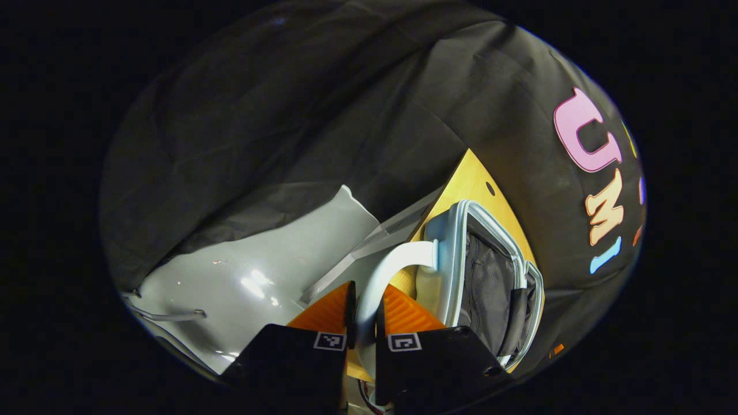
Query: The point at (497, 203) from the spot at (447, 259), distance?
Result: 512mm
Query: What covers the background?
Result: A black, creased fabric-like material covers the background.
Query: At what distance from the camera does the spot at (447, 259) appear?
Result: 139mm
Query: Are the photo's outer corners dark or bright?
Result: Dark
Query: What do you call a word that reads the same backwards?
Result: A palindrome
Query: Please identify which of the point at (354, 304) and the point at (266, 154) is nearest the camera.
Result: the point at (354, 304)
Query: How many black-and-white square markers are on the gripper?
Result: There are two square markers on the gripper.
